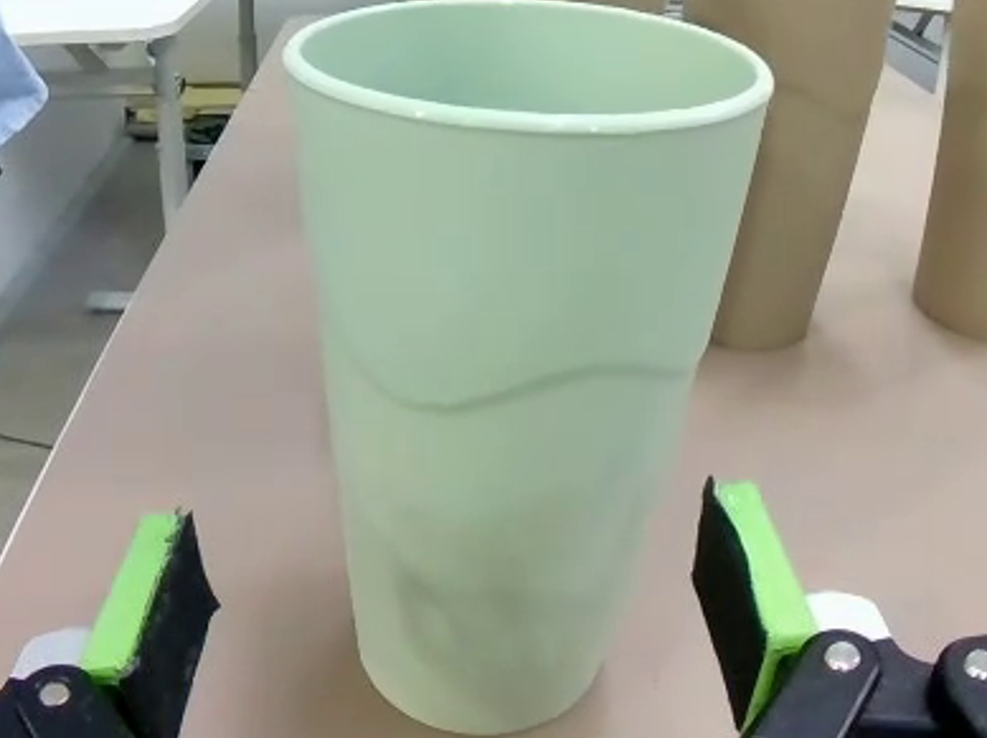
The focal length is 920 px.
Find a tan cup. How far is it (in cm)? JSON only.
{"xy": [808, 3], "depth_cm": 29.1}
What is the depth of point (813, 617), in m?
0.094
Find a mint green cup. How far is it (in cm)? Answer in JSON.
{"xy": [526, 166], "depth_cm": 13.4}
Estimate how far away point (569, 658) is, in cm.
19.7
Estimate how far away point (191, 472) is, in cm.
29.9
